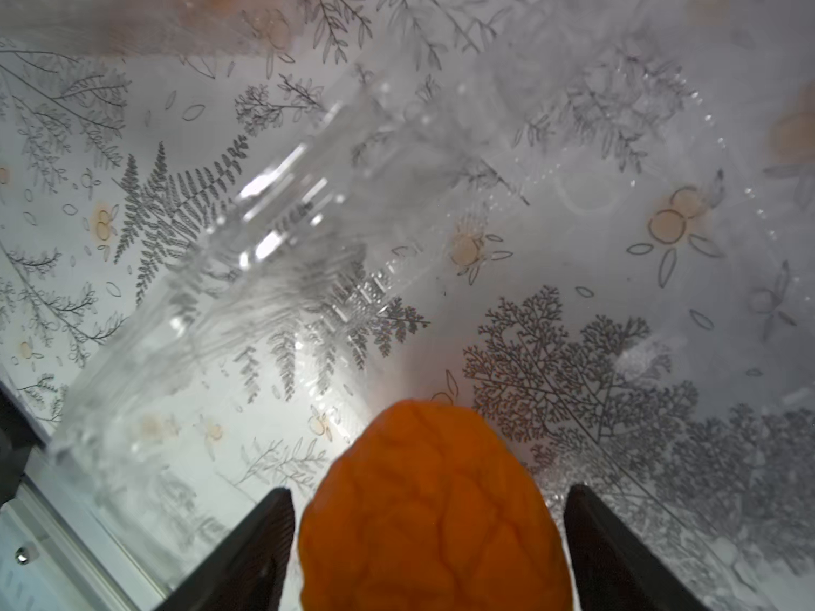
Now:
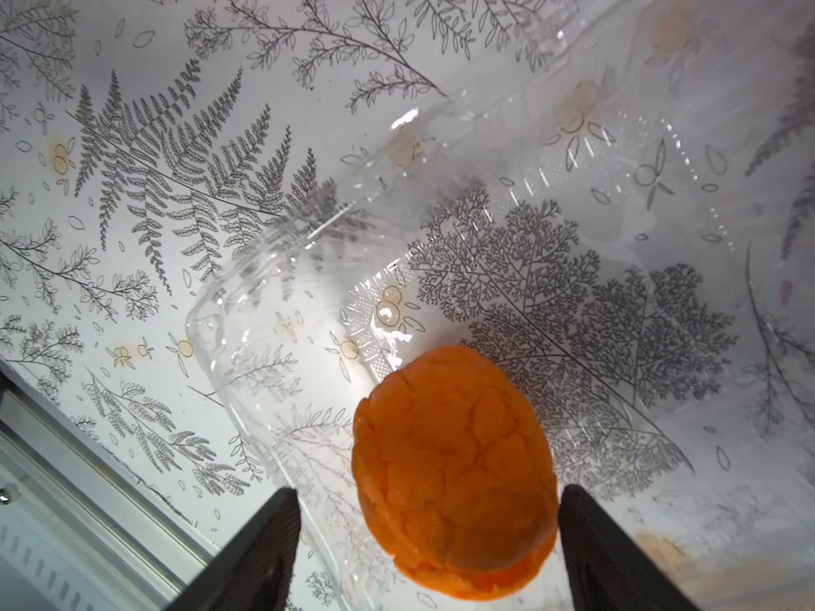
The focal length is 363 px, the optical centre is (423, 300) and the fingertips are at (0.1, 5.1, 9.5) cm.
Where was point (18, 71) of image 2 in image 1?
[70, 137]
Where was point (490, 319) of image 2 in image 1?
[556, 444]
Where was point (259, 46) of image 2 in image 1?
[310, 125]
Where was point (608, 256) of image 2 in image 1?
[709, 390]
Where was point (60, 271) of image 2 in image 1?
[94, 336]
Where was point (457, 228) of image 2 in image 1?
[522, 338]
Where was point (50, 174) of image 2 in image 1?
[92, 239]
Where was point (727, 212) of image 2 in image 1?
out of view
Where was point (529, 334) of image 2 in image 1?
[604, 467]
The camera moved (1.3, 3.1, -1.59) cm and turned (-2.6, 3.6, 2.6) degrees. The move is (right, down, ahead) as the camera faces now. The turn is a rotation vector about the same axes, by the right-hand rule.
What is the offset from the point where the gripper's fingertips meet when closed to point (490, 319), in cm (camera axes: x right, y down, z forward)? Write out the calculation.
Same point in image 1: (556, 444)
Lens distortion: small
With the camera's turn undone = (556, 444) rotated by (2.6, -3.6, -2.6) degrees = (535, 417)
Shift in y = 417 - 319 = 98 px
Pixels from centre = 417 - 300 = 117 px
Depth = (focal length * move down - pixels from centre * move ahead) / shift = (363 * 3.1 - 117 * (-1.59)) / 98 = (1125.3 - (-186.03)) / 98 = 1311.33 / 98 = 13.4 cm
Right of the camera = (x - centre x) * depth / focal length = (490 - 423) * 13.4 / 363 = 2.5 cm
Down from the camera = (y - centre y) * depth / focal length = (319 - 300) * 13.4 / 363 = 0.7 cm
Offset = (right, down, depth) - fingertips = (2.5, 0.7, 13.4) - (0.1, 5.1, 9.5) = (2.4, -4.4, 3.9) cm
Would closing now pinch that exact spot? no
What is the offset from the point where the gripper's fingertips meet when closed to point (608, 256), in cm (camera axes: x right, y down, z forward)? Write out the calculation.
Same point in image 1: (709, 390)
Lens distortion: small
With the camera's turn undone = (709, 390) rotated by (2.6, -3.6, -2.6) degrees = (675, 357)
Shift in y = 357 - 256 = 101 px
Pixels from centre = 357 - 300 = 57 px
Depth = (focal length * move down - pixels from centre * move ahead) / shift = (363 * 3.1 - 57 * (-1.59)) / 101 = (1125.3 - (-90.63)) / 101 = 1215.93 / 101 = 12.0 cm
Right of the camera = (x - centre x) * depth / focal length = (608 - 423) * 12.0 / 363 = 6.1 cm
Down from the camera = (y - centre y) * depth / focal length = (256 - 300) * 12.0 / 363 = -1.5 cm
Offset = (right, down, depth) - fingertips = (6.1, -1.5, 12.0) - (0.1, 5.1, 9.5) = (6.0, -6.6, 2.5) cm
Would closing now pinch that exact spot? no
